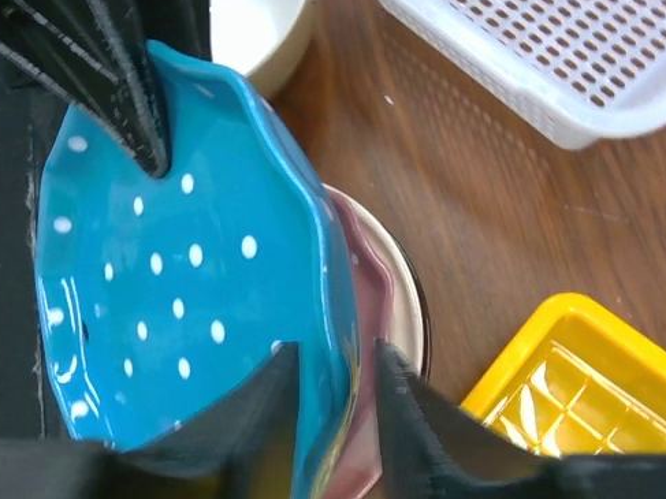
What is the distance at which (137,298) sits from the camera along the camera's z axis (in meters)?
0.233

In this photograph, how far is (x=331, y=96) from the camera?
0.410 meters

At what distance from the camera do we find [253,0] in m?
0.401

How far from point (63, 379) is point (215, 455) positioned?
22.3cm

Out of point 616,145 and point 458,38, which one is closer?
point 458,38

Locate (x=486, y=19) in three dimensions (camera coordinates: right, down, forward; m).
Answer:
(0.111, -0.165, 0.397)

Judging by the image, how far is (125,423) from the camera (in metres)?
0.247

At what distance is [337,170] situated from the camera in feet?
1.283

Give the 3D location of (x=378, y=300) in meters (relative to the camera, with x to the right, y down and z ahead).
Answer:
(0.023, 0.026, 0.271)

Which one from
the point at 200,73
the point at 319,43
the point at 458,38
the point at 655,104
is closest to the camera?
the point at 200,73

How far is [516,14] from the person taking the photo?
39.3 cm

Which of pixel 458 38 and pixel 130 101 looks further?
pixel 458 38

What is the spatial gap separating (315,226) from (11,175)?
1.295 ft

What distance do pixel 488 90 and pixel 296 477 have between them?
1.047ft

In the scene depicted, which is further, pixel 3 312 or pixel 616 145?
pixel 3 312

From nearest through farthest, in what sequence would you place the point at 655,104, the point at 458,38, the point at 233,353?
the point at 233,353 → the point at 655,104 → the point at 458,38

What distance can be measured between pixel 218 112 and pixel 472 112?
24.7cm

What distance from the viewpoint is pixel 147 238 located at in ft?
0.733

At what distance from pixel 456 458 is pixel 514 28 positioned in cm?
39.0

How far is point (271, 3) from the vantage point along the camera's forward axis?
0.391m

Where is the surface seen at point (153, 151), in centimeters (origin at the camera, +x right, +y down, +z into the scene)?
(-6.5, -3.6, 19.9)

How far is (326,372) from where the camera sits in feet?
0.470

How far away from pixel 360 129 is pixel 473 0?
0.127 m
